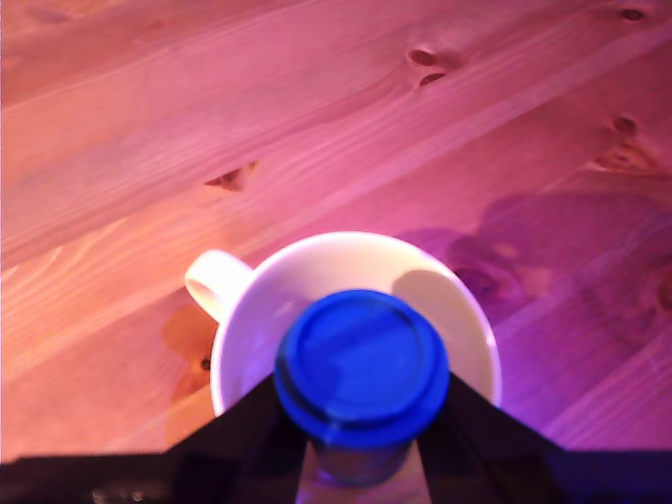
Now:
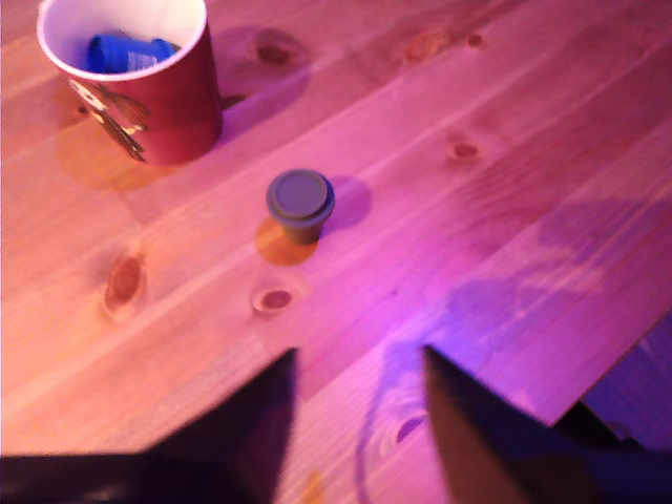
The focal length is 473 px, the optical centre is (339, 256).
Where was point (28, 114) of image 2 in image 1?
[125, 367]
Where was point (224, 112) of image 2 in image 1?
hidden
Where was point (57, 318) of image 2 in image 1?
out of view
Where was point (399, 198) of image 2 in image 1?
out of view
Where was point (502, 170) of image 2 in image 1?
out of view
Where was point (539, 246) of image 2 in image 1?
out of view
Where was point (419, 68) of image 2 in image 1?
out of view
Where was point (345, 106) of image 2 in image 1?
[589, 386]
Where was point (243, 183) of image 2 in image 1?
out of view
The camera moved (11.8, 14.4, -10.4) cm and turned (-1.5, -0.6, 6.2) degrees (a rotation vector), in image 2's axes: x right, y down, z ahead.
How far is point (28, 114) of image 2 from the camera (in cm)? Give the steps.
Same point in image 1: (125, 367)
Lens distortion: small
Corrected for the turn = (125, 367) rotated by (1.5, 0.6, -6.2) degrees = (145, 375)
Disparity in y = 375 - 114 = 261 px
Pixels from centre = 375 - 256 = 119 px
Depth = (focal length × move down - pixels from centre × move ahead) / disparity = (473 × 14.4 - 119 × (-10.4)) / 261 = (6811.2 - (-1237.6)) / 261 = 8048.8 / 261 = 30.8 cm
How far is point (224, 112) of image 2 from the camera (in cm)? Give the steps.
Same point in image 1: hidden, so can't triangulate
Estimated depth ≈ 31.7 cm
